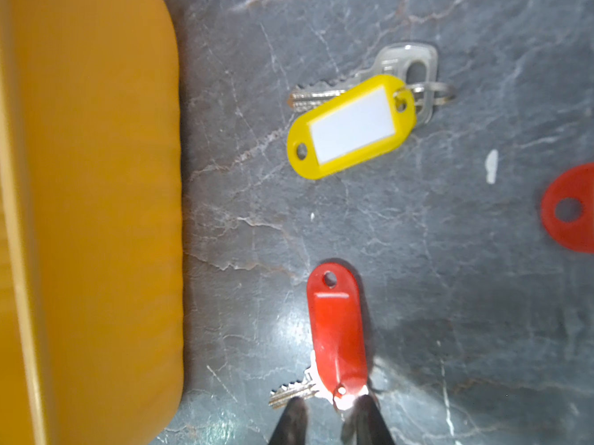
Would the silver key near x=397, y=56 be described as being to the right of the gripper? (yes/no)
yes

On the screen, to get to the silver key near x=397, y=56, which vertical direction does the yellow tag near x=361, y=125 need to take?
up

